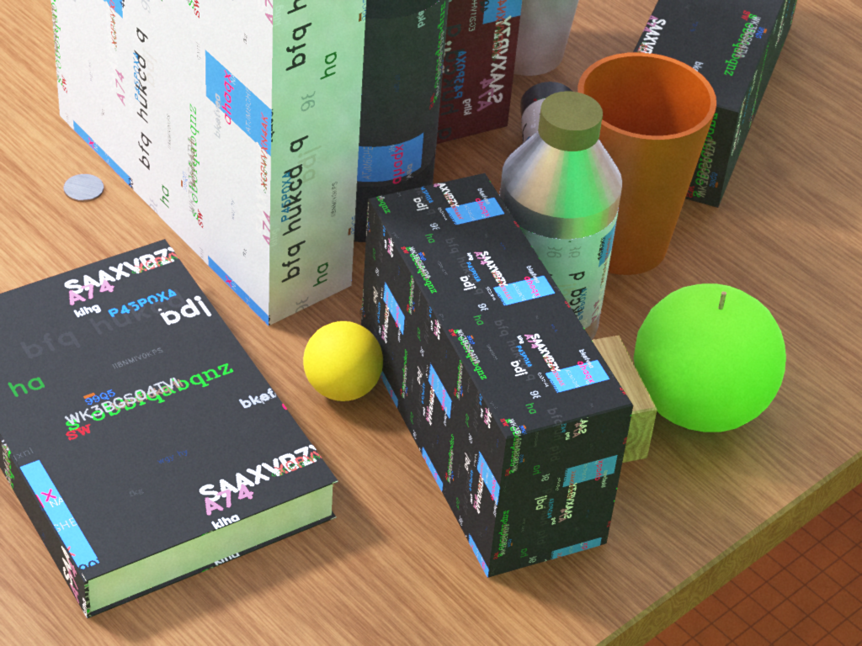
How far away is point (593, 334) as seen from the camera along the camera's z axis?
108.9cm

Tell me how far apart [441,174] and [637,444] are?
0.232m

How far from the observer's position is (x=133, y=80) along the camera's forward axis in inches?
42.96

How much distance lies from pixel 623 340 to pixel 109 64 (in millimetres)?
309

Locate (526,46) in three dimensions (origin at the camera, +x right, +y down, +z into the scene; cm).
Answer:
(5.6, -16.3, 122.9)

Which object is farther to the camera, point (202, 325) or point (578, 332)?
point (202, 325)

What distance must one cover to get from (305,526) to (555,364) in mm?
148

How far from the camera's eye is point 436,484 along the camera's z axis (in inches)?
39.86

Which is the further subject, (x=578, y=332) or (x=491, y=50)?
(x=491, y=50)

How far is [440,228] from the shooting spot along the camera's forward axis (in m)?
0.998

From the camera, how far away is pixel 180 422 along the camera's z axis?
994mm

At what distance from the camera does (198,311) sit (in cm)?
104.8

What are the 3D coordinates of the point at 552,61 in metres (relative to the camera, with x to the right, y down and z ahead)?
(0.073, -0.156, 1.246)

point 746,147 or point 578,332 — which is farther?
point 746,147

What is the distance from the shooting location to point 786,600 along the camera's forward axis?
1.925 metres

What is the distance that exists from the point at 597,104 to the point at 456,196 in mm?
81

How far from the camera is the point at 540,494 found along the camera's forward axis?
37.11 inches
